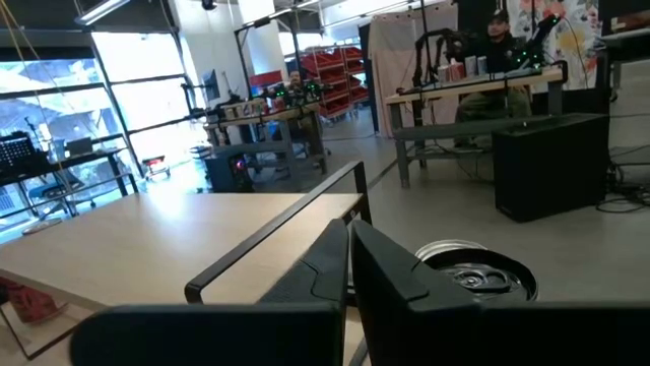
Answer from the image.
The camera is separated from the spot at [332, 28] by 178 in.
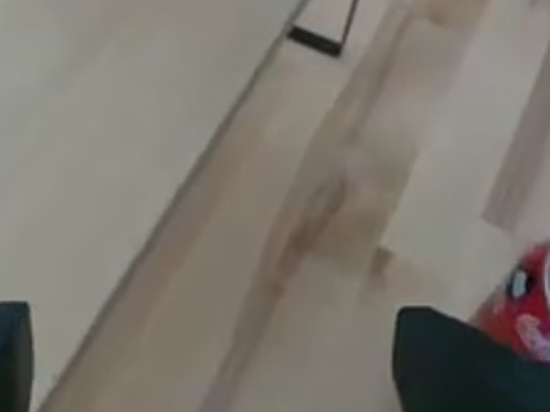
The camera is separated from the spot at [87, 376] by 15 in.
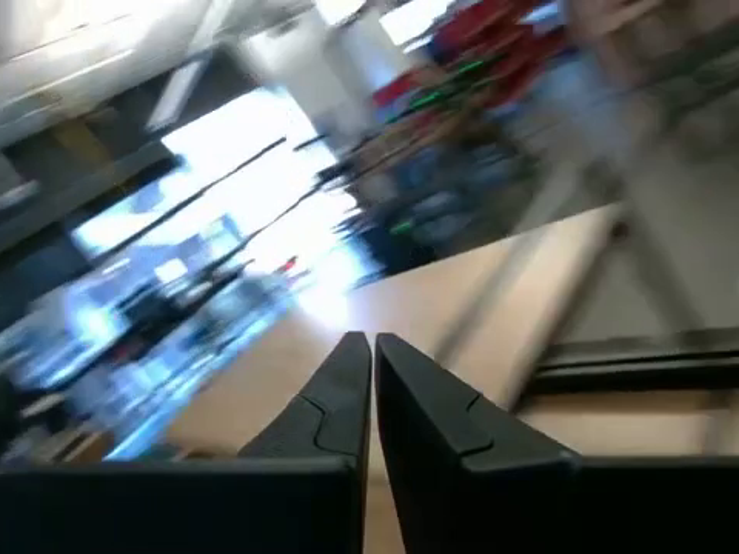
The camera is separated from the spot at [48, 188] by 129 in.
